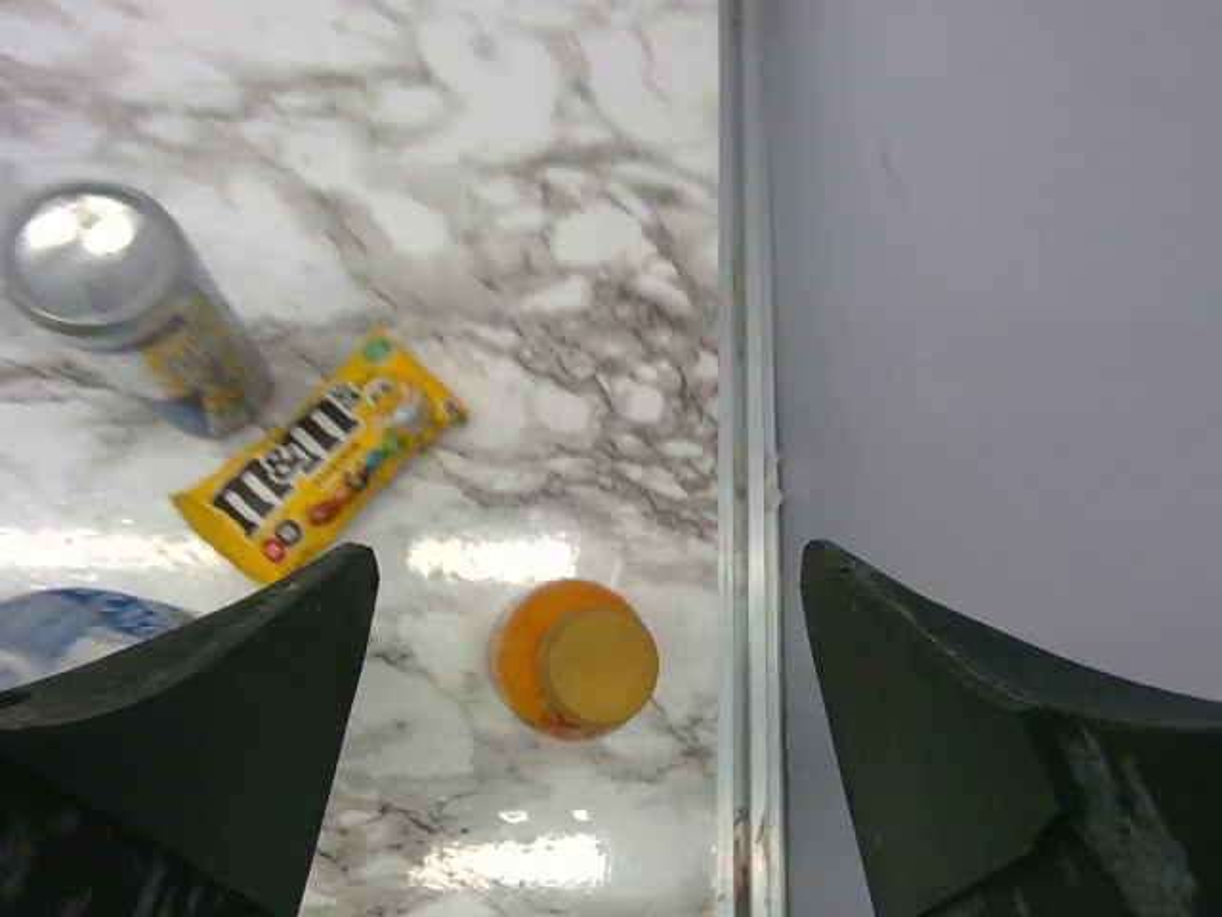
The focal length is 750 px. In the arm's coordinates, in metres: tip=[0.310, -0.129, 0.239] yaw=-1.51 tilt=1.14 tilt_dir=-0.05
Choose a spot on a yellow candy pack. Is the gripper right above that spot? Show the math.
Yellow candy pack: pixel (281, 497)
Spot straight below the gripper: (497, 618)
Error right in the picture ~ -0.097 m
Error up in the picture ~ 0.051 m
Picture right, in the arm's axes = (cos(yaw), sin(yaw)) = (cos(-1.51), sin(-1.51)) = (0.061, -0.998)
Picture up, in the arm's axes = (-sin(yaw), cos(yaw)) = (0.998, 0.061)
Move = error right * picture right + error up * picture up = -0.097 * (0.061, -0.998) + 0.051 * (0.998, 0.061) = (0.045, 0.100) m
Goal = tip + move = (0.310, -0.129) + (0.045, 0.100) = (0.355, -0.029) m
Length of the move = sqrt(0.045**2 + 0.100**2) = 0.110 m
Lined up (within 0.02 m)? 0.110 >= 0.02, so no
